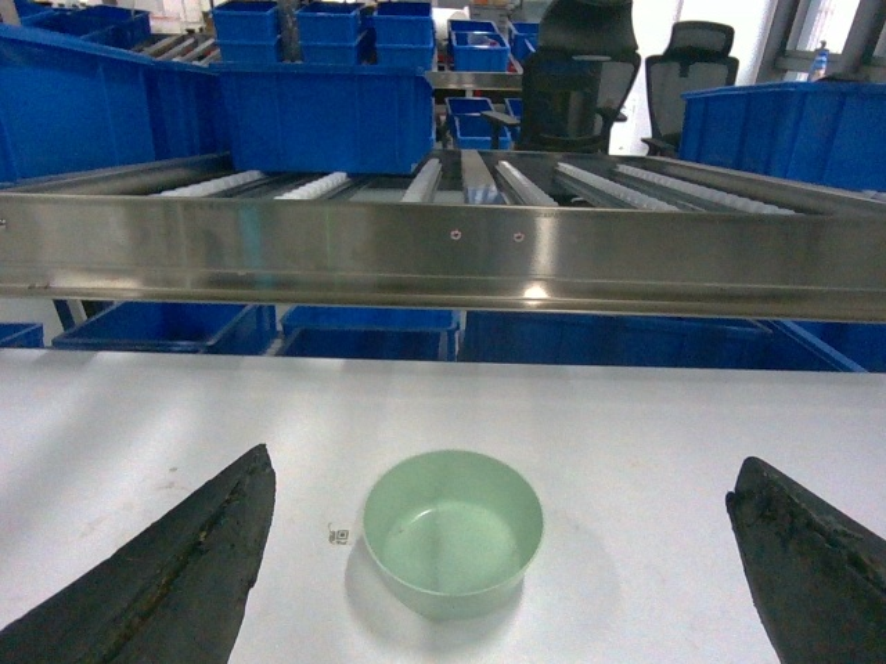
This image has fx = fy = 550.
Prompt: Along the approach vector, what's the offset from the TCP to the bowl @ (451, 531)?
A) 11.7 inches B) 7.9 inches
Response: B) 7.9 inches

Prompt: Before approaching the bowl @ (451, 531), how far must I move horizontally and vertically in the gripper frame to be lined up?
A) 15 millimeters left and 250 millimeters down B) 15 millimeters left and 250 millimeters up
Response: A) 15 millimeters left and 250 millimeters down

